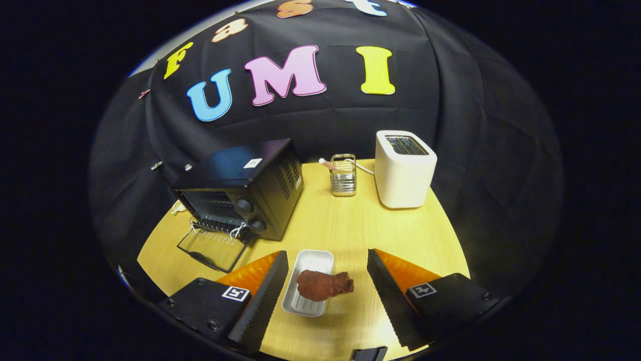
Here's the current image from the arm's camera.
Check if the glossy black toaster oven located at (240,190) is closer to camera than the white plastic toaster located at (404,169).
yes

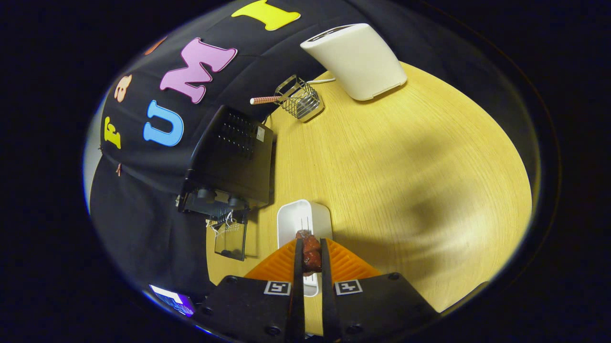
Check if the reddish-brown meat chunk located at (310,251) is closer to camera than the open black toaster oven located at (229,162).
yes

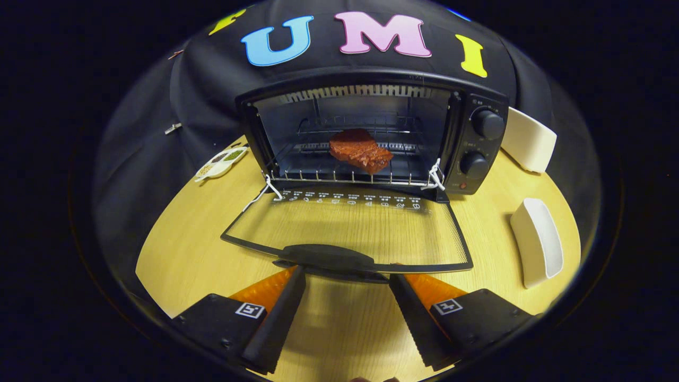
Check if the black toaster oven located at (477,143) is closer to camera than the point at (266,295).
no

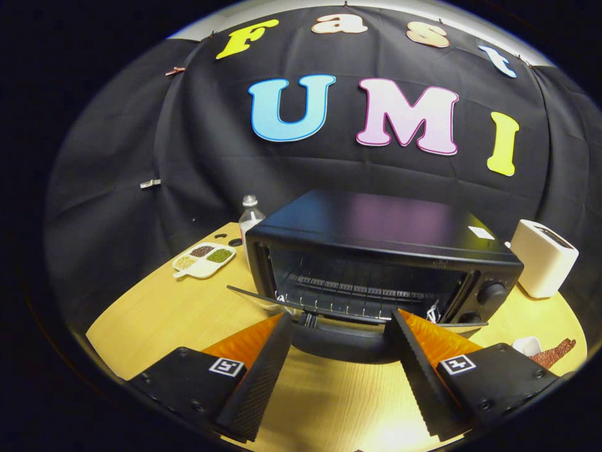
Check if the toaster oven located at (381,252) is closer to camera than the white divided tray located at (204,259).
yes

